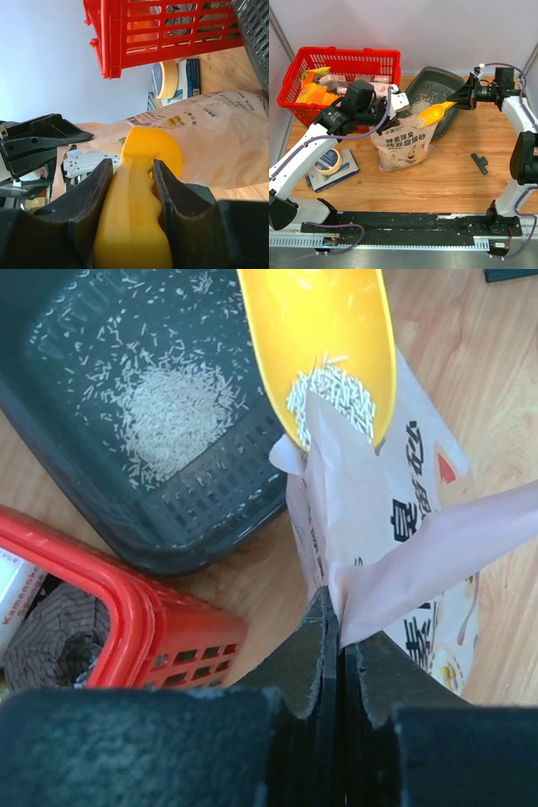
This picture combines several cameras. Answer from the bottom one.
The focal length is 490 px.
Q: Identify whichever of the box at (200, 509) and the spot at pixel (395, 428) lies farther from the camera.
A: The box at (200, 509).
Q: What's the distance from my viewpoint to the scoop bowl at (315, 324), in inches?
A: About 8.1 in.
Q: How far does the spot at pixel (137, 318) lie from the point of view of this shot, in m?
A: About 0.505 m.
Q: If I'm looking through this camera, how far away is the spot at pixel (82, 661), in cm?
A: About 35.4 cm.
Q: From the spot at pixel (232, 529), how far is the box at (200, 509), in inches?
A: About 1.2 in.
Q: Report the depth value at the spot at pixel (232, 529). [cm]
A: About 37.3 cm.
